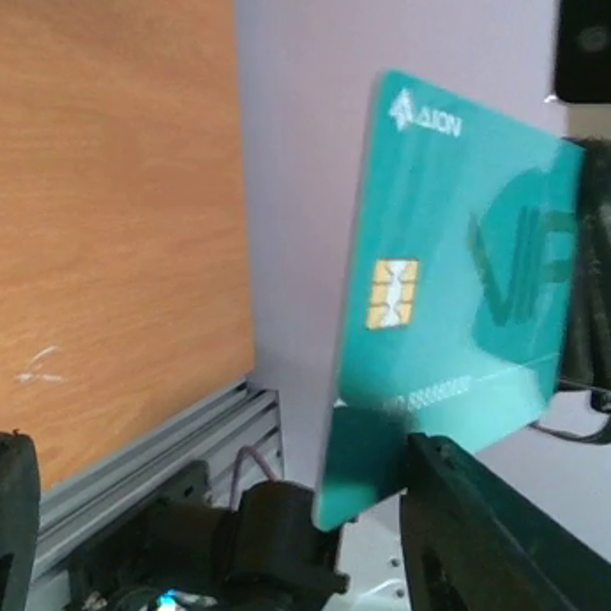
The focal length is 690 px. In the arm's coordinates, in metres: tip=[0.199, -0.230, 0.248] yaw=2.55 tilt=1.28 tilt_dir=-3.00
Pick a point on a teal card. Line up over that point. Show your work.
Teal card: at (461, 249)
Spot straight below the gripper: (219, 472)
Gap right in the image ≈ 0.012 m
Gap up in the image ≈ 0.032 m
Image right, in the arm's axes = (cos(yaw), sin(yaw)) = (cos(2.55), sin(2.55)) = (-0.830, 0.558)
Image up, in the arm's axes = (-sin(yaw), cos(yaw)) = (-0.558, -0.830)
Move = gap right * image right + gap up * image up = 0.012 * (-0.830, 0.558) + 0.032 * (-0.558, -0.830) = (-0.028, -0.020) m
Goal = tip + move = (0.199, -0.230) + (-0.028, -0.020) = (0.171, -0.250) m
Distance to move = sqrt((-0.028)^2 + (-0.020)^2) = 0.034 m
Lined up before moving (within 0.02 m)? 0.034 >= 0.02, so no
